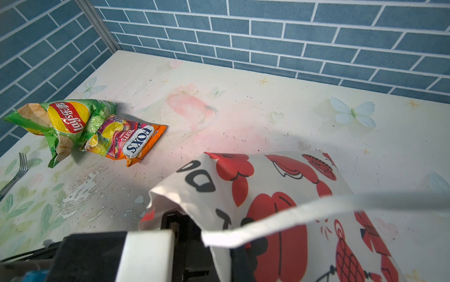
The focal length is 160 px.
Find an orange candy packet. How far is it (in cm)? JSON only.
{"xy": [124, 138], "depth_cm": 36.8}
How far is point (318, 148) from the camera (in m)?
0.363
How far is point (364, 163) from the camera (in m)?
0.337
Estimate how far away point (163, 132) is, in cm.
42.5
